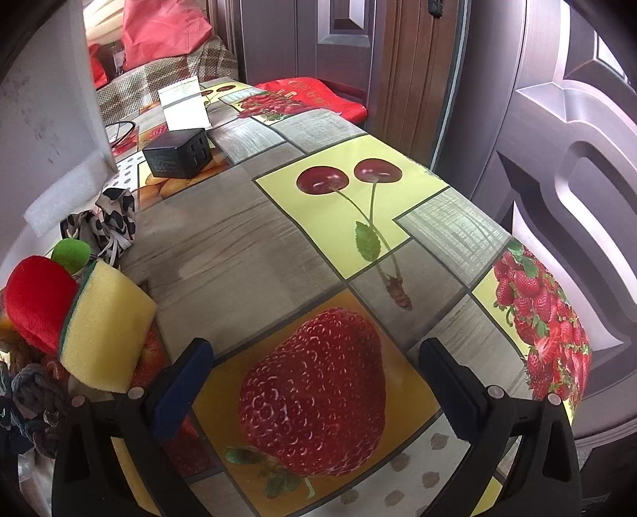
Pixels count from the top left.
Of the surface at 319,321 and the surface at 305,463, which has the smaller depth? surface at 305,463
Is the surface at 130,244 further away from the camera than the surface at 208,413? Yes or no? Yes
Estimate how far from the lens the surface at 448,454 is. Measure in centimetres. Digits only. 7.7
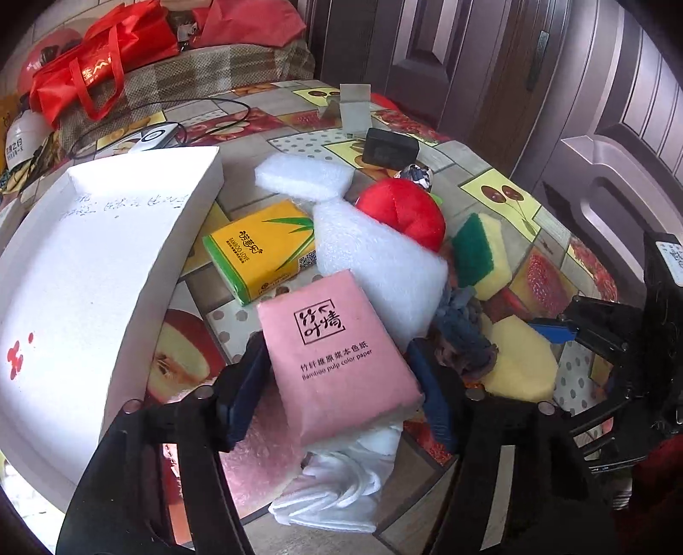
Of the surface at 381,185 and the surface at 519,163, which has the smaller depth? surface at 381,185
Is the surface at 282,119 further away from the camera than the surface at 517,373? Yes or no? Yes
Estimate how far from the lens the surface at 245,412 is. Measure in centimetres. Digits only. 7.7
